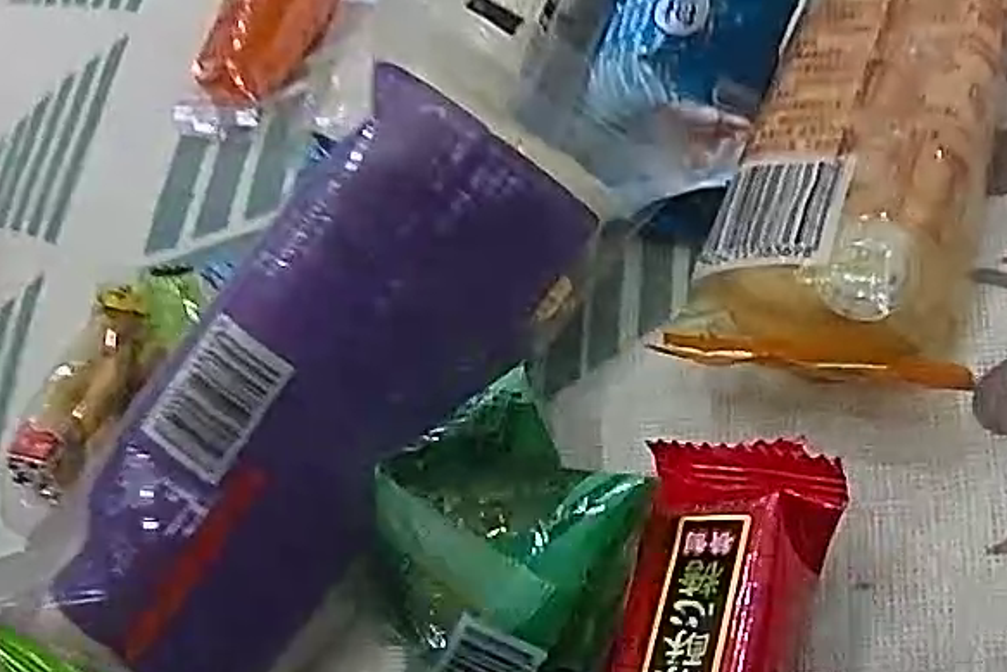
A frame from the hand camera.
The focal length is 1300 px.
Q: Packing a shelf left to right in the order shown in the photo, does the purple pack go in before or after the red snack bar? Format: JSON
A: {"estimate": "before"}
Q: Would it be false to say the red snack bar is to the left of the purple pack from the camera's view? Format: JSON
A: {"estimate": "yes"}
